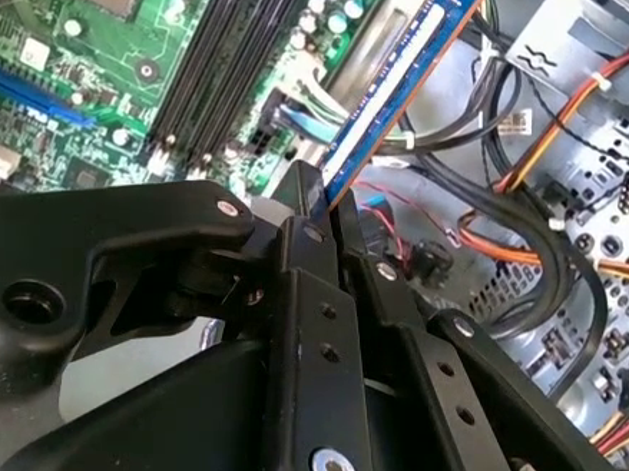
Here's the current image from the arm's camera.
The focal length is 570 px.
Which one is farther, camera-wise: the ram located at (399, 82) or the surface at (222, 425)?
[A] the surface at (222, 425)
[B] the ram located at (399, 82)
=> B
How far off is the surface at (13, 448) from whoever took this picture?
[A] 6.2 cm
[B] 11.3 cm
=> A
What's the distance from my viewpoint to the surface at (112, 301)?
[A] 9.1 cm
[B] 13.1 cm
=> A
